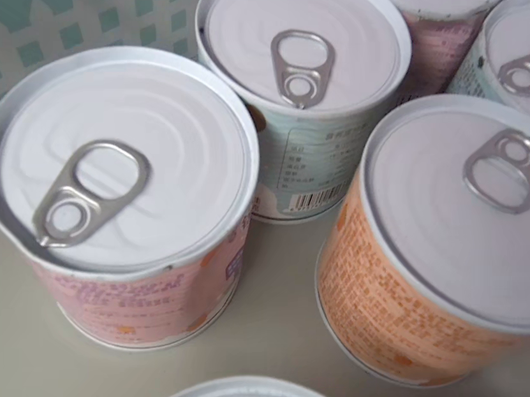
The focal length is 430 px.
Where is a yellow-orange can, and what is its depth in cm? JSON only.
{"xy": [469, 259], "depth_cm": 11.5}
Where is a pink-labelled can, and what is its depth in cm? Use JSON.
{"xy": [120, 144], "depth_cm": 12.0}
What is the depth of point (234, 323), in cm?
16.4
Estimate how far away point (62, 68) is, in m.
0.129
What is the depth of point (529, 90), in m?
0.148
